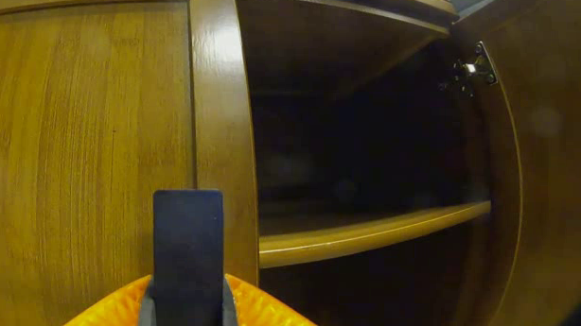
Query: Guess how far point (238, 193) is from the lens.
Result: 16.1 cm.
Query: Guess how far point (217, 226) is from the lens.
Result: 11.8 cm.
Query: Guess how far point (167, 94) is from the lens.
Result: 15.7 cm.
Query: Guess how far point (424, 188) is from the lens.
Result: 40.2 cm.
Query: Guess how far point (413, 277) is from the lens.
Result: 41.5 cm.
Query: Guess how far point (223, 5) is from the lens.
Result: 17.7 cm.
